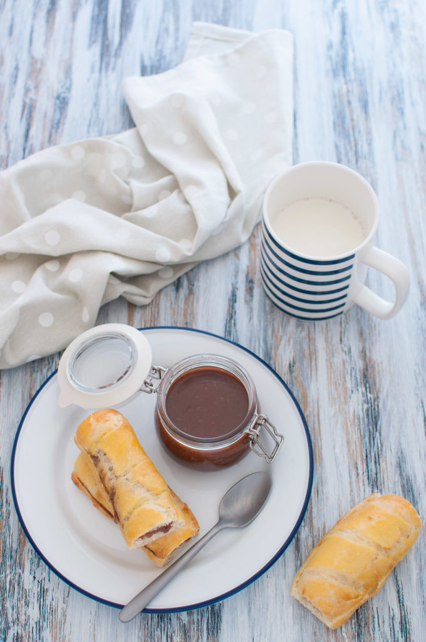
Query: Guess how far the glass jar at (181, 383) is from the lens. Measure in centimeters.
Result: 53.0 centimeters or so.
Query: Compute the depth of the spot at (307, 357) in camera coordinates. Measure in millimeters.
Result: Estimated at 586 millimeters.
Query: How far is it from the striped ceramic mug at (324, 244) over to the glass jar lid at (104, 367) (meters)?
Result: The distance is about 0.172 meters.
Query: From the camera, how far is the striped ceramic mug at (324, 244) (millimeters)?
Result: The depth is 556 millimeters.
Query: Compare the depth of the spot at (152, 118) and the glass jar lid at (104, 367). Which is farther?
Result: the spot at (152, 118)
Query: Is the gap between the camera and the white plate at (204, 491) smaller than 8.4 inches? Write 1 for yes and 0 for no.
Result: 0
